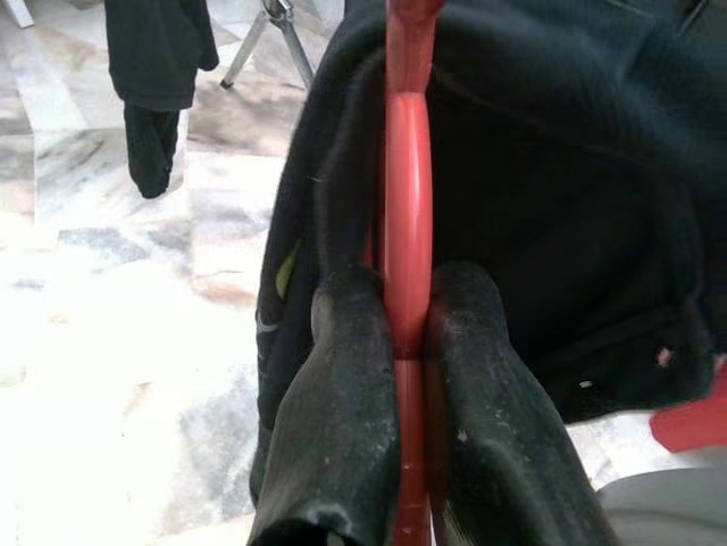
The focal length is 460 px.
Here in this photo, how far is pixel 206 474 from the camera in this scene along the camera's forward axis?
73.2cm

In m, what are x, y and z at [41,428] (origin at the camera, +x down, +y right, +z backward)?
(0.247, -0.526, -0.741)

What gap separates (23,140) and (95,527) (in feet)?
2.950

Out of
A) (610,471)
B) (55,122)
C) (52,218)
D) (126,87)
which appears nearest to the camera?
(126,87)

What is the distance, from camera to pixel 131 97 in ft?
2.214

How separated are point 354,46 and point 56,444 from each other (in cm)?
86.7

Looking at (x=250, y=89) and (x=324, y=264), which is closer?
(x=324, y=264)

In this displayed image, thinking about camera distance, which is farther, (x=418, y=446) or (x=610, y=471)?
(x=610, y=471)

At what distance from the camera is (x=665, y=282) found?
0.140 meters

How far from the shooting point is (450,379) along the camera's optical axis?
2.48 inches

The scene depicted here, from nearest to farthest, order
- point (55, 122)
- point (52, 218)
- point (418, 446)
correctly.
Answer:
point (418, 446) → point (52, 218) → point (55, 122)

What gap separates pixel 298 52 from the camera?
0.992 meters

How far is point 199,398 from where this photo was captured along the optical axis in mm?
793

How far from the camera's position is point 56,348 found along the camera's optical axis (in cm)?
81.5

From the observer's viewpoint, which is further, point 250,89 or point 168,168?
point 250,89

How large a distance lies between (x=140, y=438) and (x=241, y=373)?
188 mm

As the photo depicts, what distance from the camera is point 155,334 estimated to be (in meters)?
0.847

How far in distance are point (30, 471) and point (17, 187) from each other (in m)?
0.628

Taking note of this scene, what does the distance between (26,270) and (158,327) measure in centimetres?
30.0

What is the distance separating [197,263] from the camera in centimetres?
93.8

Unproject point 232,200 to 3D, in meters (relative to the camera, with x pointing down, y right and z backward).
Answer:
(-0.170, -0.301, -1.036)

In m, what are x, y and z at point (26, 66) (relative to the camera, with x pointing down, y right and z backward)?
(-0.562, -0.909, -1.224)

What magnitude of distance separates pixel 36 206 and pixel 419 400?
116.4cm
